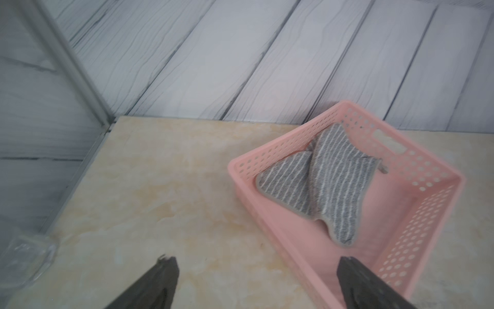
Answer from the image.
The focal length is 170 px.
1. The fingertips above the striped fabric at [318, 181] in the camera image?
No.
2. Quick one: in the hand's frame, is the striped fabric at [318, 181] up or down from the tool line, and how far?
0.086 metres down.
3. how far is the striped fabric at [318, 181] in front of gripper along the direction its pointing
0.192 metres.
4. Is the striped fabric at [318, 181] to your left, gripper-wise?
No.
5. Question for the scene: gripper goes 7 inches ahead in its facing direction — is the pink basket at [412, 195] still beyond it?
Yes.
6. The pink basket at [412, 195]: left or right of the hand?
Right.
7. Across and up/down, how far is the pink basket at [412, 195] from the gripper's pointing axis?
0.331 metres right, 0.134 metres down.
